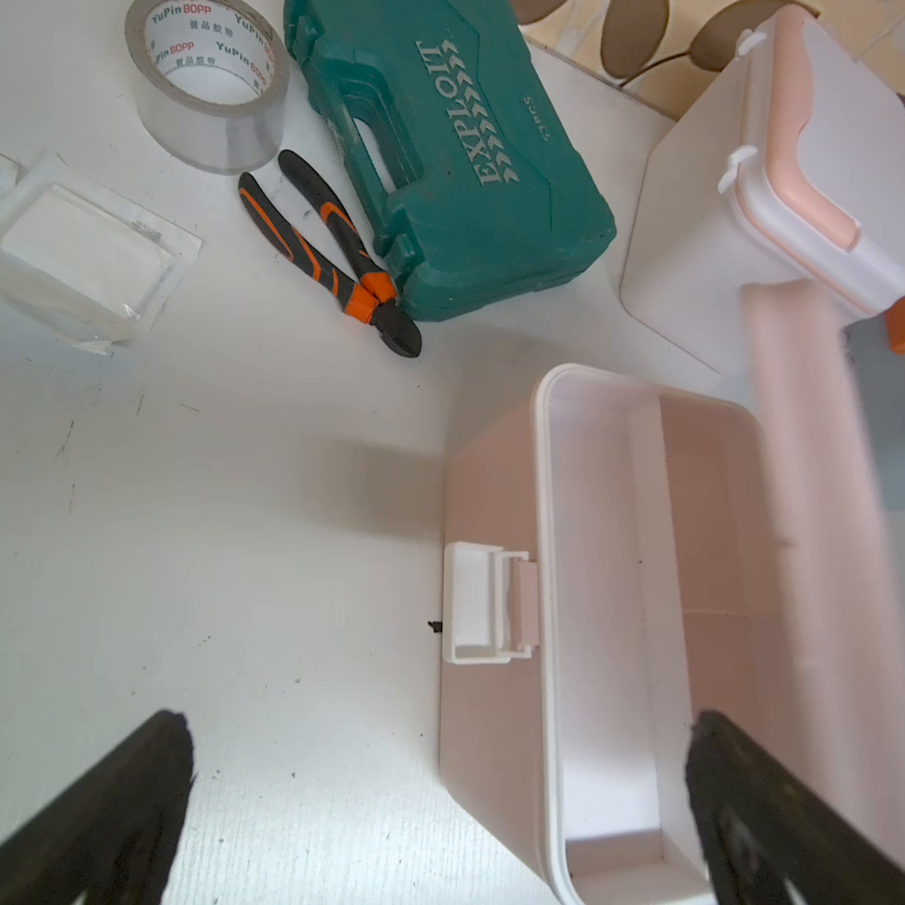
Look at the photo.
With respect to the gripper tips, the lateral displacement of the gauze seen at (78, 250) is 21.7 centimeters to the left.
The gripper's vertical error to the gauze seen at (78, 250), expressed in its own frame, is 5.2 centimeters up.
Measured along the approach axis, the fingertips are short of the gauze seen at (78, 250) by 25.8 centimeters.
